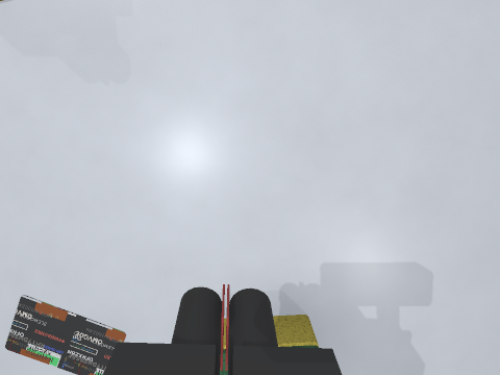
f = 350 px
If the end effector should aim straight at the surface at (4, 97), what in-plane move is needed (cm)? left: 14.8 cm, up: 6.2 cm
Sideways and up-down adjustment to point the claw at the card (cm)? left: 13.2 cm, down: 12.3 cm
How do I reposition the tool tip sideways and up or down so it's aimed at the surface at (104, 338) (cm)? left: 9.8 cm, down: 12.3 cm
Sideways distance, fingertips to the surface at (25, 110) (cm)? left: 13.6 cm
Check the wrist cam and decide if the hand goes up or down to aim at the surface at (25, 110). up
